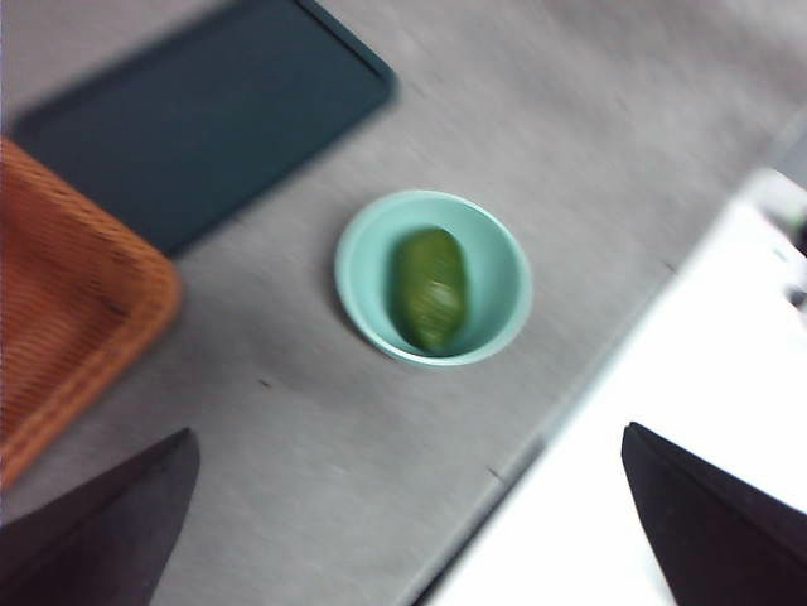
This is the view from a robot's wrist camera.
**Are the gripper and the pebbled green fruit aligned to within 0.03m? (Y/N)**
N.

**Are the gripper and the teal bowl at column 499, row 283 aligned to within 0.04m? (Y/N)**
N.

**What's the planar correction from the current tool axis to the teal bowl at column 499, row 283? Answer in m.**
Right by 0.058m, down by 0.052m.

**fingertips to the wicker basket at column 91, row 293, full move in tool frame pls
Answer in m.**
Left by 0.214m, down by 0.056m, forward by 0.254m.

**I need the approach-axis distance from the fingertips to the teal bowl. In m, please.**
0.263m.

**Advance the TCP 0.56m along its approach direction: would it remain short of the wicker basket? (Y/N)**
N.

